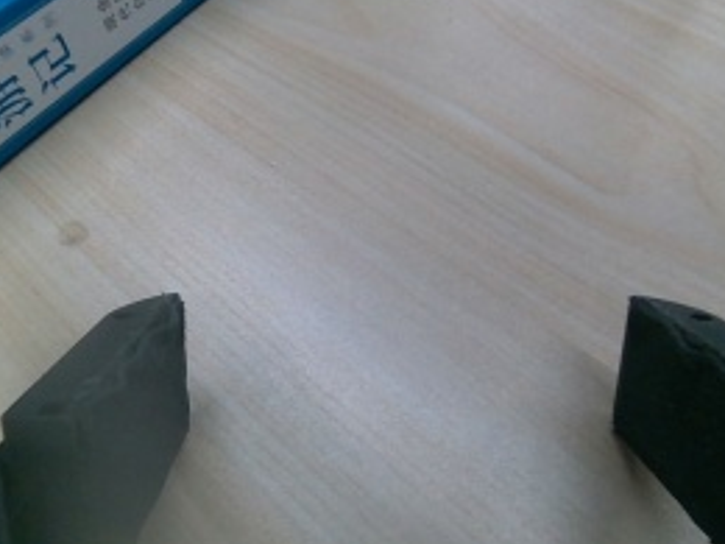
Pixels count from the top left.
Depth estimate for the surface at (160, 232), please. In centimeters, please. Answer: about 12.7 cm
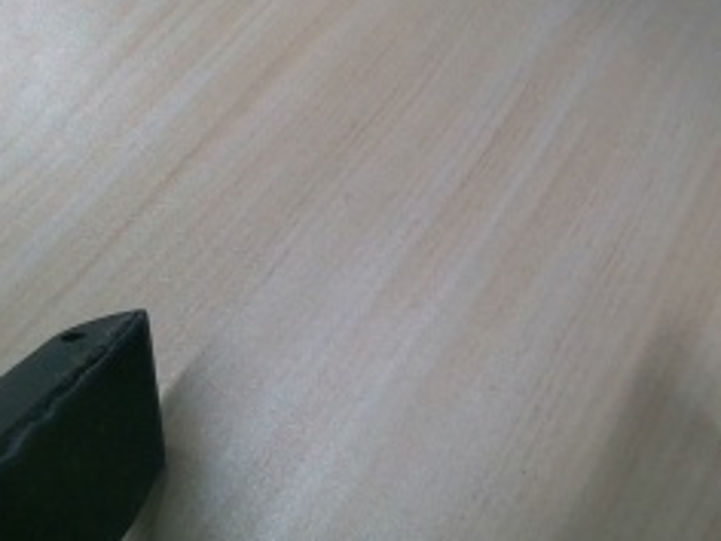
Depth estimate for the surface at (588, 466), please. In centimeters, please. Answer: about 10.2 cm
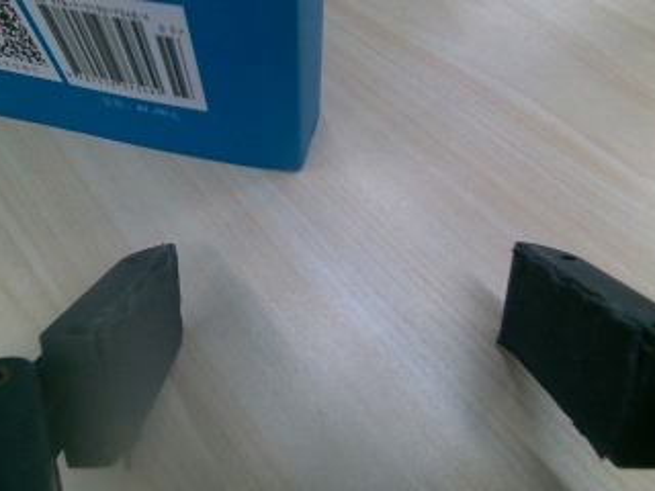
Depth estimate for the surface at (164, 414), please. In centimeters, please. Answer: about 9.6 cm
